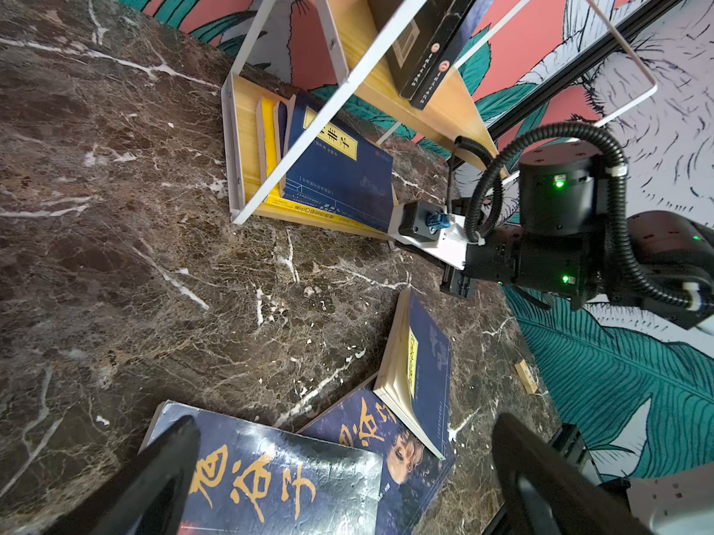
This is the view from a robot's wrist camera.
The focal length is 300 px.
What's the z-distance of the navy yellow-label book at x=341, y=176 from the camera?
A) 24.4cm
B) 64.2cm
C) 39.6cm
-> C
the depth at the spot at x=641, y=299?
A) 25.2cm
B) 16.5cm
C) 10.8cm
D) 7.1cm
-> A
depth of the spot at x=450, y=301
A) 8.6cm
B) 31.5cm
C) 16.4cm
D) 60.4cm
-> D
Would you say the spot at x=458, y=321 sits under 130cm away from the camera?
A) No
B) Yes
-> B
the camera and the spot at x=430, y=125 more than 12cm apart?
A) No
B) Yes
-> B
